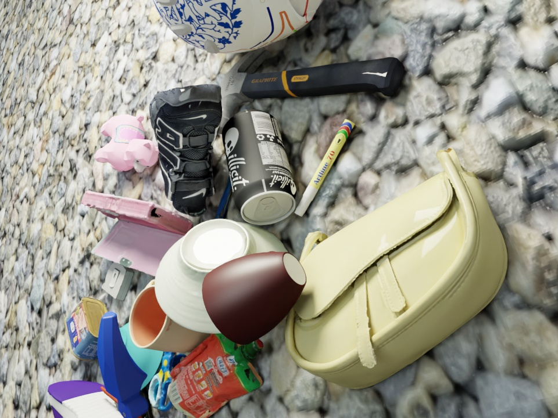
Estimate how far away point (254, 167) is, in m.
0.67
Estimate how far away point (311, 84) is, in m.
0.72
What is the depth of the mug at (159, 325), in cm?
72.9
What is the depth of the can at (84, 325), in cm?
93.2
